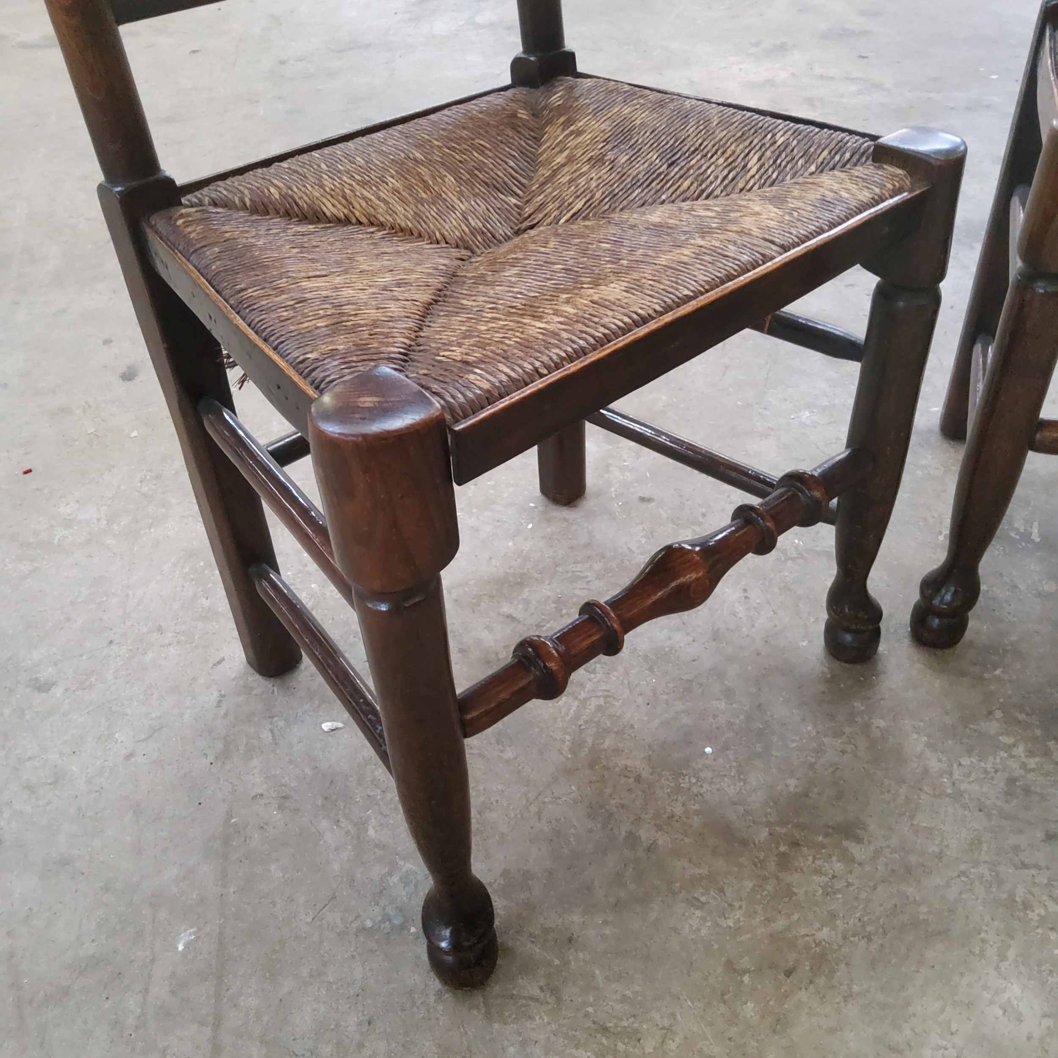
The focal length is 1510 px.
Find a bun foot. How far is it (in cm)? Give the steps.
Position in the image: (460, 934)
Opposite edges: (462, 883), (464, 987)
Size in the image = √((464 − 462)² + (987 − 883)²) = 104 px
True size ≈ 7.3 cm
Distance from the camera = focal length × true size / size in the image = 1510 × 7.3 / 104 = 106.0 cm
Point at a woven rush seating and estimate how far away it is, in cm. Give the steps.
Position in the image: (513, 231)
Opposite edges: (206, 278), (905, 172)
Size in the image = √((905 − 206)² + (278 − 172)²) = 707 px
True size ≈ 47.4 cm
Distance from the camera = focal length × true size / size in the image = 1510 × 47.4 / 707 = 101.2 cm
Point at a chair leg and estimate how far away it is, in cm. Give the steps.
Position in the image: (411, 635)
Opposite edges: (368, 373), (466, 986)
Size in the image = √((466 − 368)² + (986 − 373)²) = 621 px
True size ≈ 35.6 cm
Distance from the camera = focal length × true size / size in the image = 1510 × 35.6 / 621 = 86.6 cm
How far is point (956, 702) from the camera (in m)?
1.253
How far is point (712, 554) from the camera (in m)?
1.040
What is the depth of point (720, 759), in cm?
122.6
